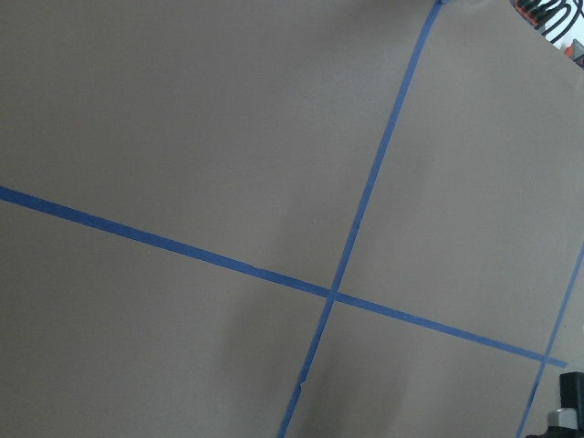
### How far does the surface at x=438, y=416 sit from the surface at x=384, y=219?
The distance is about 28.0 cm.

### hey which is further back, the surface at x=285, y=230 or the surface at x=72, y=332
The surface at x=285, y=230, it's more distant.

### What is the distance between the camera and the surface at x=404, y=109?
It's 47.3 cm away.

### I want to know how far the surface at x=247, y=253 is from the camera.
Approximately 41.8 cm.

